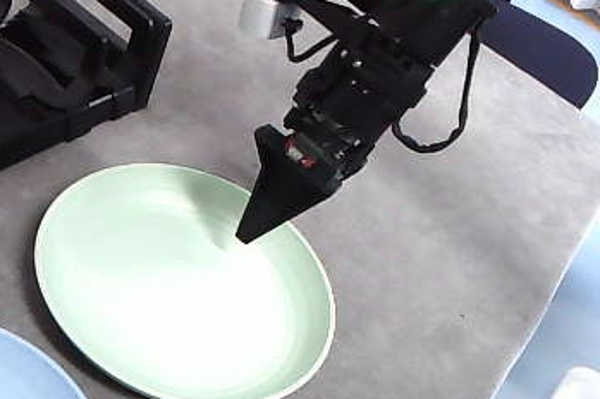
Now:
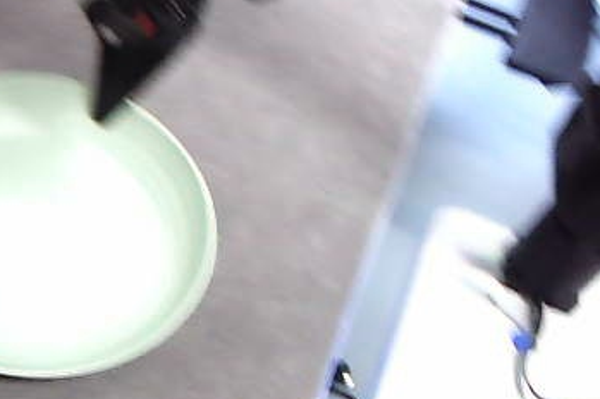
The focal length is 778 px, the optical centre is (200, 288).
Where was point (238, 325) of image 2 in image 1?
out of view
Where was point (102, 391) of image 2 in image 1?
out of view
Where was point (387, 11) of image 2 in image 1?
[551, 167]
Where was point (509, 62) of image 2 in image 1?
out of view
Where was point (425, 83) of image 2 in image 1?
[576, 241]
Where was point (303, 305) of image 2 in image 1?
out of view
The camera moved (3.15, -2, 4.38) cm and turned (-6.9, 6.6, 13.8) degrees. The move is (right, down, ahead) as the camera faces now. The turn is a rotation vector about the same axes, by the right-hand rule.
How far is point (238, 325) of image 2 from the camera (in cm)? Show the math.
Match in image 1: out of view, so can't triangulate
Estimated depth ~ 47.0 cm
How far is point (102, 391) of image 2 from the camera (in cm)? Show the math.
Match in image 1: out of view, so can't triangulate
Estimated depth ~ 42.1 cm
